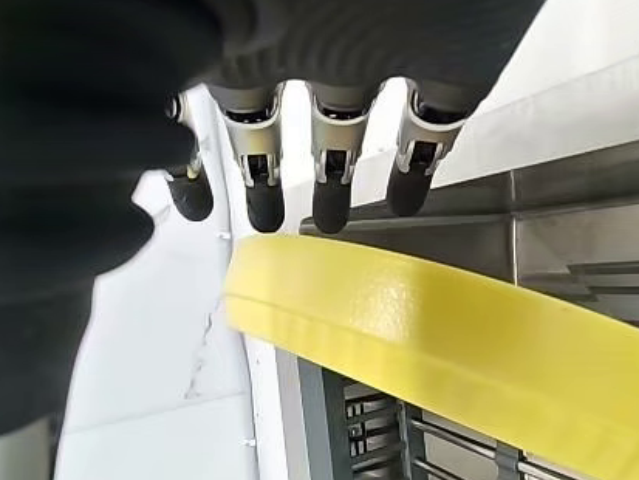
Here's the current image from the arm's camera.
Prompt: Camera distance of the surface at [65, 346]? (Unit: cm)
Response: Around 6.5 cm.

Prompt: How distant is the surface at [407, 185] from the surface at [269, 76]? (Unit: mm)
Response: The distance is about 79 mm.

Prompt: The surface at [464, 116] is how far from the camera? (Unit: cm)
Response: 12.4 cm.

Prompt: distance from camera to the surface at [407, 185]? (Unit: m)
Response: Estimated at 0.160 m.

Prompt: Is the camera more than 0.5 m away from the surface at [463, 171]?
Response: no

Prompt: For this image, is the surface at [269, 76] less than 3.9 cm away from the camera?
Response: no

